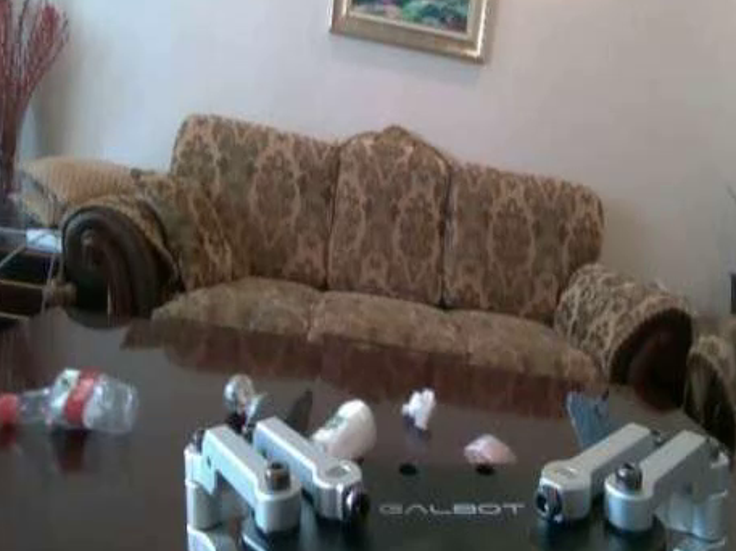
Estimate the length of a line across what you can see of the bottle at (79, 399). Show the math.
Actual size ≈ 21.2 cm
Edge pixels: (4, 394), (136, 404)
Size in pixels = √((136 - 4)² + (404 - 394)²) = 132 px
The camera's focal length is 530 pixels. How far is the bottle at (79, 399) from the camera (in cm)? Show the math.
Depth = focal length · actual size / size in pixels = 530 · 21.2 / 132 = 85.1 cm
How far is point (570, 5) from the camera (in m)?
2.879
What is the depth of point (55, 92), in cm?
268.9
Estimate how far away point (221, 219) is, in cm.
242.7
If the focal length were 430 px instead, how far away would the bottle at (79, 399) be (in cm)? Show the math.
Depth = focal length · actual size / size in pixels = 430 · 21.2 / 132 = 69.1 cm
